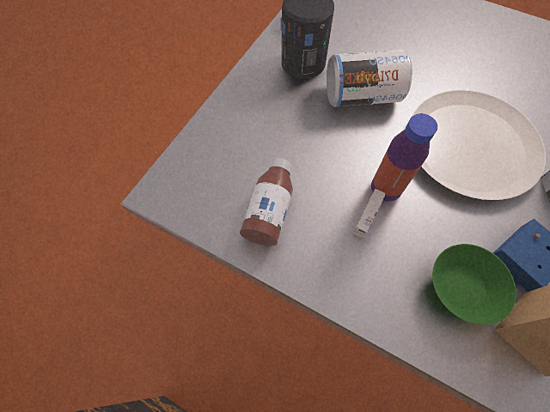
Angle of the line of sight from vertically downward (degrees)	26
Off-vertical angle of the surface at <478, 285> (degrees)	90
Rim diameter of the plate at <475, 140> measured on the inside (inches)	7.4
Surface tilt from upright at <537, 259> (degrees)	90
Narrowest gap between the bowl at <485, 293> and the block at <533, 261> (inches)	0.6
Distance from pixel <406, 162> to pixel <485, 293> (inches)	7.4
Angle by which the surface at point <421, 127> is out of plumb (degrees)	90
